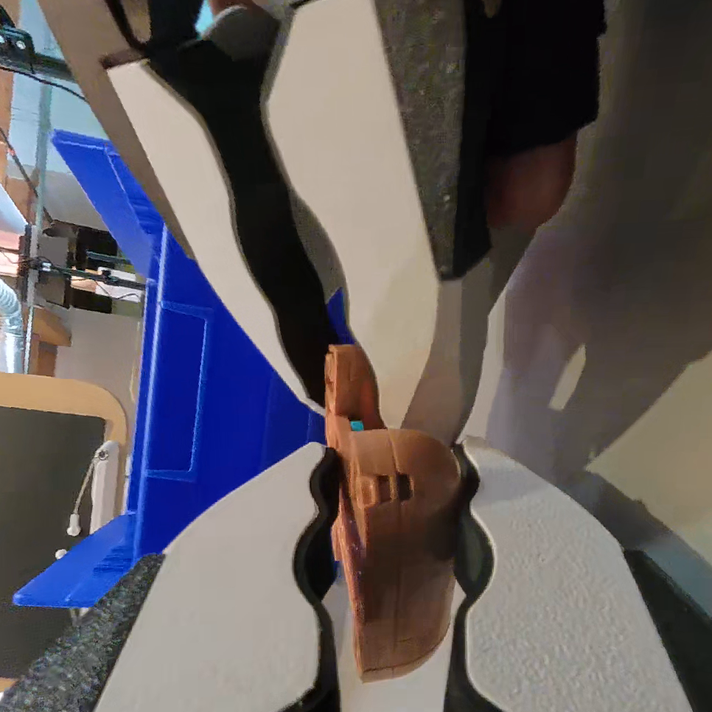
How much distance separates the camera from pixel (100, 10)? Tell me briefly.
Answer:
Pixel (100, 10) sits about 5.0 inches away.
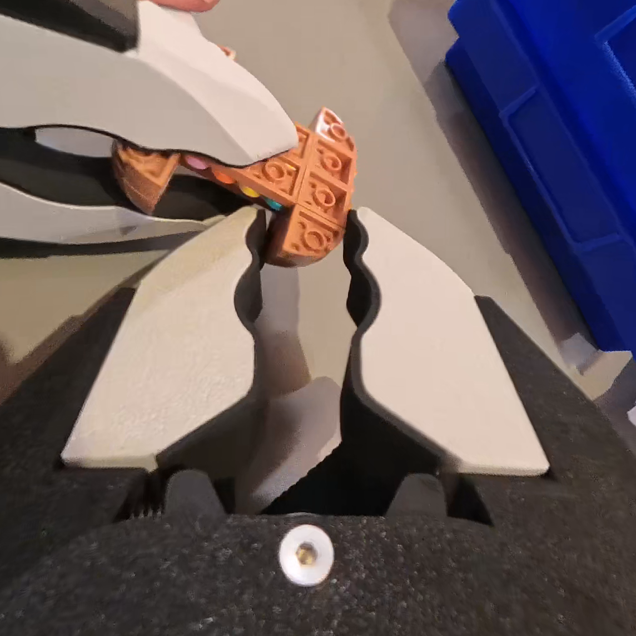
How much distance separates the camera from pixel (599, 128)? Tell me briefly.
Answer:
Pixel (599, 128) sits about 7.2 inches away.
